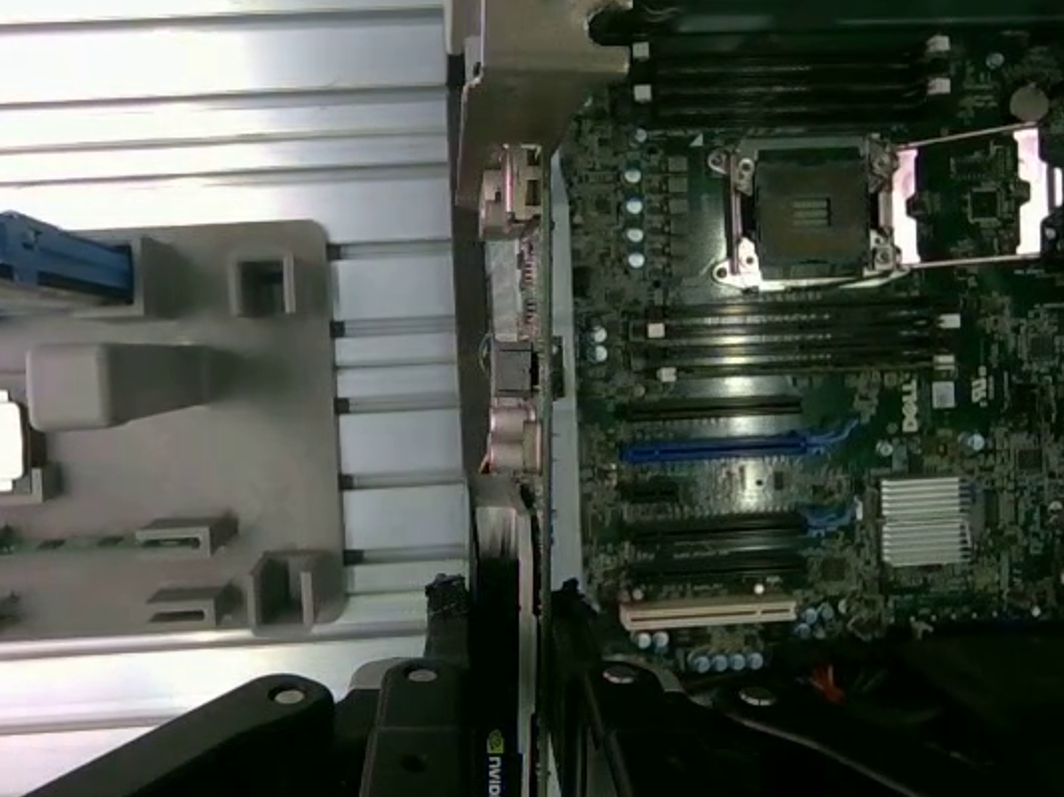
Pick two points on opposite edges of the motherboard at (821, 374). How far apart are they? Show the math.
Real size ~ 29.9 cm
Edges: (821, 42), (821, 638)
Size in pixels = 638 - 42 = 596 px
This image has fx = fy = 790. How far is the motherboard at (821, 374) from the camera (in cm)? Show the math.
Depth = focal length * real size / size in pixels = 790 * 29.9 / 596 = 39.6 cm
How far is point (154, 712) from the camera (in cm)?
41.1
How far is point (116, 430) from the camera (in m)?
0.401
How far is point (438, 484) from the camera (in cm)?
41.4
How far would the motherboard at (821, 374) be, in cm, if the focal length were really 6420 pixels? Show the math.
Depth = focal length * real size / size in pixels = 6420 * 29.9 / 596 = 322.1 cm
